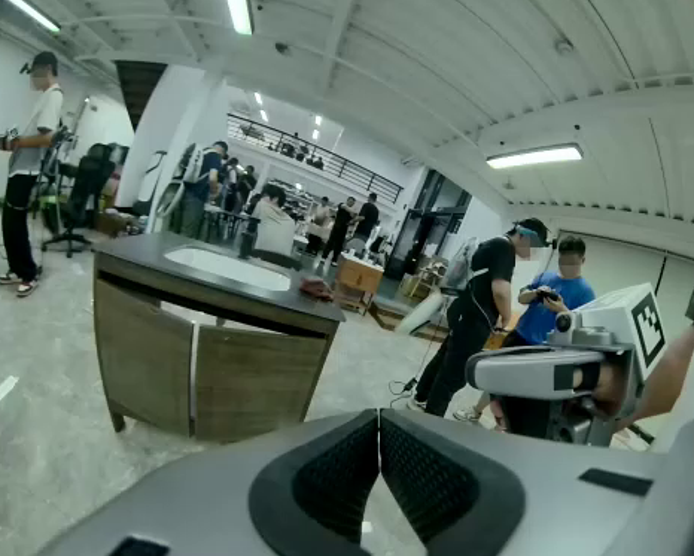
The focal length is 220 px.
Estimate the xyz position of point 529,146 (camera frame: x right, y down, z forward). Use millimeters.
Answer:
(1903, -1481, 1823)

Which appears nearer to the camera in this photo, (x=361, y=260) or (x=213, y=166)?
(x=213, y=166)

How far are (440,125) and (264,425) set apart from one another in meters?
3.297

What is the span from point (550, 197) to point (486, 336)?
2972 millimetres

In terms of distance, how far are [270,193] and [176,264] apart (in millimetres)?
1652

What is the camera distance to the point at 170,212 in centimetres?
209.1

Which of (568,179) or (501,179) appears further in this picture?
(501,179)

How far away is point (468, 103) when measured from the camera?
1.802 meters

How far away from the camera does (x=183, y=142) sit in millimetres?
2395

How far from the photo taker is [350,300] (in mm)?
3252

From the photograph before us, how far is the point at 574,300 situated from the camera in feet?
3.129

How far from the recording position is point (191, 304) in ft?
1.842

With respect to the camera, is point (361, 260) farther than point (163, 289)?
Yes

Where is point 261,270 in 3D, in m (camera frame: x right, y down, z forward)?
(-0.341, -0.033, 0.884)

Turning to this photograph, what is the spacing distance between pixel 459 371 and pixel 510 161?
2.282 m

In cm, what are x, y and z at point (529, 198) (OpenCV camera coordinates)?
(282.5, -133.0, 284.1)

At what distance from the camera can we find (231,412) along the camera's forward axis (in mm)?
662

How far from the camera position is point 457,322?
1.167 meters

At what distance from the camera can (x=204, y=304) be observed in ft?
1.873

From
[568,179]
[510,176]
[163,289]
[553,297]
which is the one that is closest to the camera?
[163,289]

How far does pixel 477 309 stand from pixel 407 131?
9.110ft

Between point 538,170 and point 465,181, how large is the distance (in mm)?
1113

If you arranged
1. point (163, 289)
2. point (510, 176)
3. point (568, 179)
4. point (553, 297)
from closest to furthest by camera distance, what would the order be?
1. point (163, 289)
2. point (553, 297)
3. point (568, 179)
4. point (510, 176)
